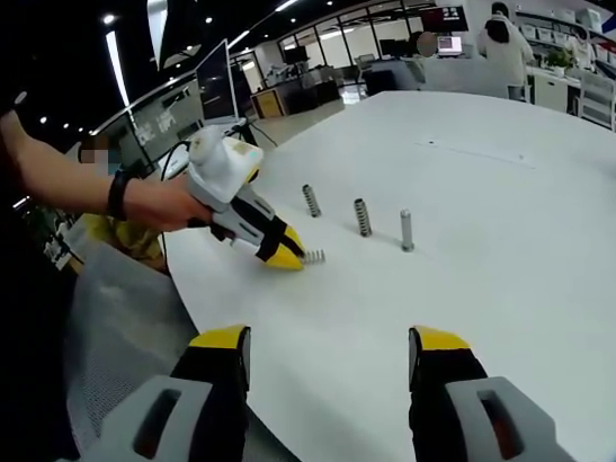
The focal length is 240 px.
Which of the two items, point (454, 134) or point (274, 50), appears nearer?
point (454, 134)

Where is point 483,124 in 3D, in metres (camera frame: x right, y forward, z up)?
(0.488, 0.487, 0.301)

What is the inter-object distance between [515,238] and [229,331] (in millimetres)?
337

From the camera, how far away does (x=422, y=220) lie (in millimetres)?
314

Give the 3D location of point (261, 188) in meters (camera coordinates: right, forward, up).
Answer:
(-0.111, 0.560, 0.101)

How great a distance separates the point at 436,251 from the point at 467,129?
0.45 meters

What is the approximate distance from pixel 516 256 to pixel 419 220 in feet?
0.49

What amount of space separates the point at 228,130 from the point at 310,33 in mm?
6156

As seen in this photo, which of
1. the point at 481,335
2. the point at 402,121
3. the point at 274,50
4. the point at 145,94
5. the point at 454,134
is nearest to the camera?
the point at 481,335

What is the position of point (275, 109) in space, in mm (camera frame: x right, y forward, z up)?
(-755, 4748, 2652)

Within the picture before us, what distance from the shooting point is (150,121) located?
175.76 inches

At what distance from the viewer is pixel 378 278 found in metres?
0.27

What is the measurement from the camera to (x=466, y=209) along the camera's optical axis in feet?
0.98

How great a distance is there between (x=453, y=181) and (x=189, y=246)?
1.773 ft

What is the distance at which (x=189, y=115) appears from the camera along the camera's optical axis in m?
4.85

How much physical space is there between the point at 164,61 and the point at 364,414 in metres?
6.46

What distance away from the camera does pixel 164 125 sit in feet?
15.35

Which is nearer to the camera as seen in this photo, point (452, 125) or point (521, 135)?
point (521, 135)

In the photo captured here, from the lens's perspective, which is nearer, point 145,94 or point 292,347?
point 292,347

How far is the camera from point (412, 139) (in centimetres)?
52.2

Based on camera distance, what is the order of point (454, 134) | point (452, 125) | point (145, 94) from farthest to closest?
point (145, 94), point (452, 125), point (454, 134)

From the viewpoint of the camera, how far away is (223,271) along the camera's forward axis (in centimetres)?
37.7

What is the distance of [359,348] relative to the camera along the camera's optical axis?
0.21 metres
